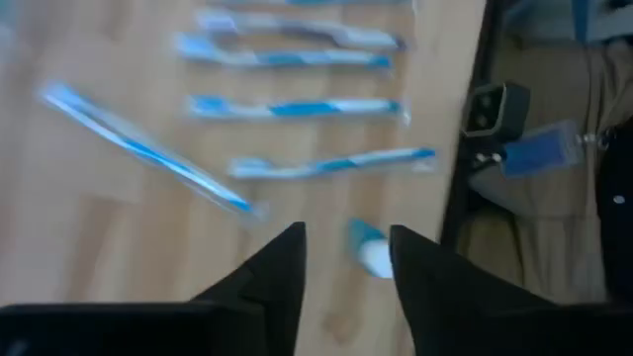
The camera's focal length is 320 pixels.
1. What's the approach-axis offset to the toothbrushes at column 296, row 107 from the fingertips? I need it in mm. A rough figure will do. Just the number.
197
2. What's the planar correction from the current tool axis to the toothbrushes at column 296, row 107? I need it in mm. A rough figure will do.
left 32 and up 20
